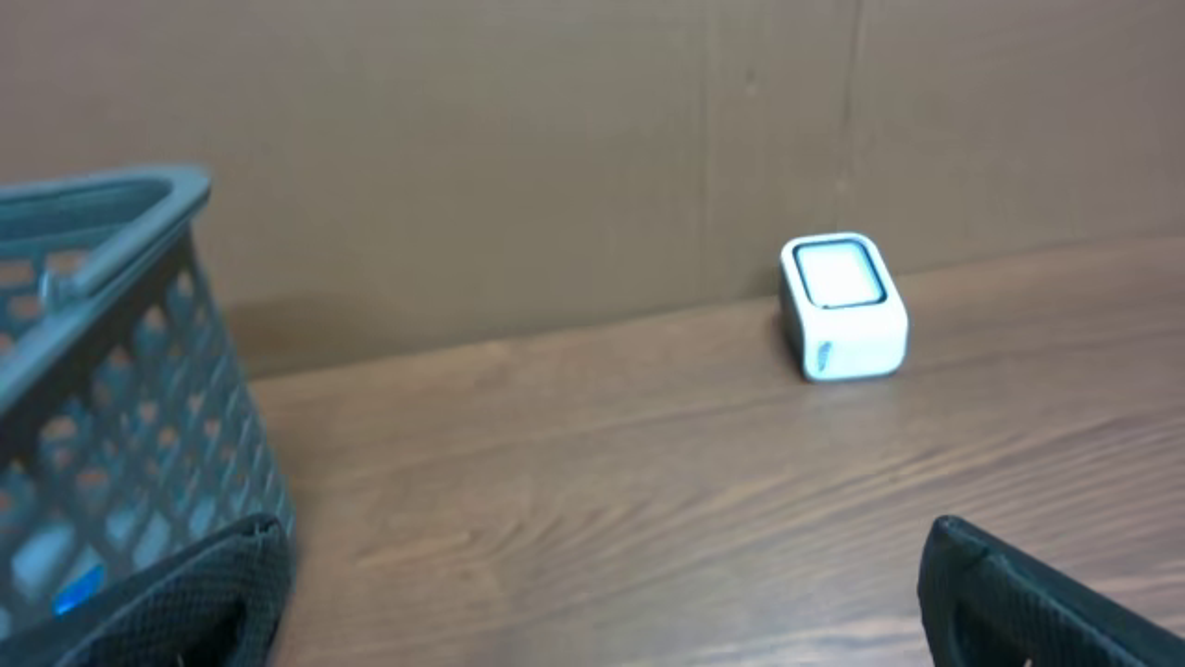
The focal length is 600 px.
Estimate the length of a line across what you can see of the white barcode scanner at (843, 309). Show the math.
Actual span ~ 13.9 cm
Edges: (835, 235), (852, 376)
Span in pixels = sqrt((852 - 835)**2 + (376 - 235)**2) = 142 px
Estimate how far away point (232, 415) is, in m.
0.360
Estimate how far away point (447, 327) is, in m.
0.670
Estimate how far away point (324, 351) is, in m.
0.672
